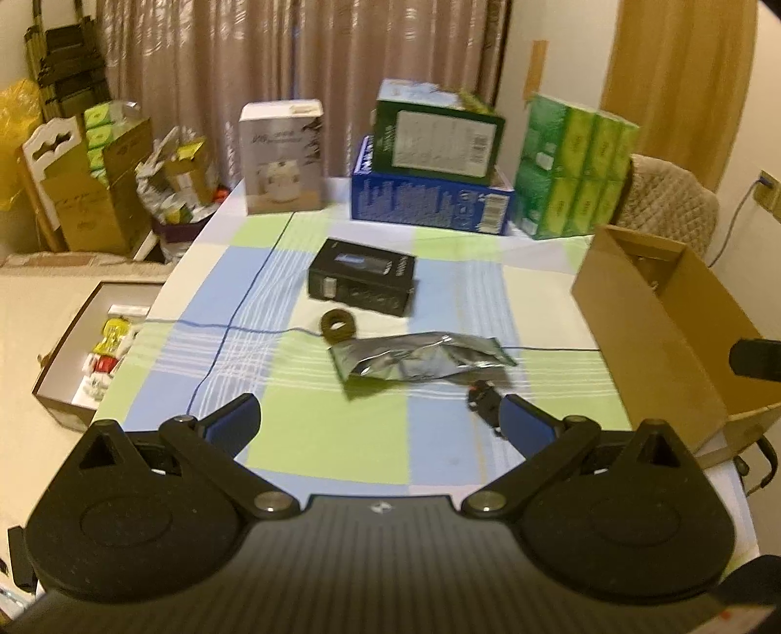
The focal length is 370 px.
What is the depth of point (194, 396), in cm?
34.0
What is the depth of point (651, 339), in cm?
32.6
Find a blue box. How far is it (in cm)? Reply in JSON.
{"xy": [400, 199], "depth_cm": 58.8}
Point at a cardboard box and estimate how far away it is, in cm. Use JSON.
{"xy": [432, 130], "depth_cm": 50.8}
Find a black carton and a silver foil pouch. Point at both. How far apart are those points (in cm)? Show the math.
Black carton: pixel (361, 276), depth ≈ 43.5 cm
Silver foil pouch: pixel (421, 355), depth ≈ 36.1 cm
Offset in the image plane ≈ 10.6 cm
Depth offset = 43.5 - 36.1 = 7.4 cm
Straight-line distance = √(offset in the image plane² + depth offset²) = √(10.6² + 7.4²) = 12.9 cm
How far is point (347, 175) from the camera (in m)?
1.58
